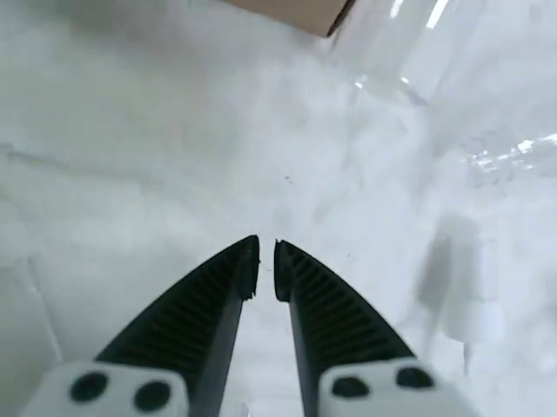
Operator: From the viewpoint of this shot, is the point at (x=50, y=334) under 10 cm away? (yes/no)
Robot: no
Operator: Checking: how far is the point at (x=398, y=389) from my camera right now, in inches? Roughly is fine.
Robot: around 3 in
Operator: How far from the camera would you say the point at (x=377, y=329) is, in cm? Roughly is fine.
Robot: around 10 cm
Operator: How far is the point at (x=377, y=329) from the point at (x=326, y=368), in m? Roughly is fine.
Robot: around 0.02 m
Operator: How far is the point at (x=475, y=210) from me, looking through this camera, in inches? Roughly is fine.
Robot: around 7 in
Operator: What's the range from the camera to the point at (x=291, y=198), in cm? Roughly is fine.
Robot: around 18 cm
